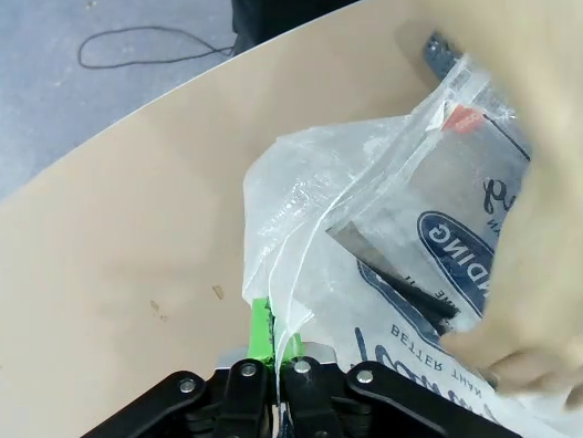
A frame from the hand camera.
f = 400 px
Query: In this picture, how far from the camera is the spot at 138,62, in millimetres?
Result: 1301 mm, roughly.
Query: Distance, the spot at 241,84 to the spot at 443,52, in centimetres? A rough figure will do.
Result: About 21 cm.
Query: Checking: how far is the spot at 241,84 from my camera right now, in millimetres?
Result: About 380 mm.
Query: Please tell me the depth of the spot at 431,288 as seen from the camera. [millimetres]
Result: 229 mm, roughly.
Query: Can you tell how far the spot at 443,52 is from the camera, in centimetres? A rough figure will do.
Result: The depth is 38 cm.
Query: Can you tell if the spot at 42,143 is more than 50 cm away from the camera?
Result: yes
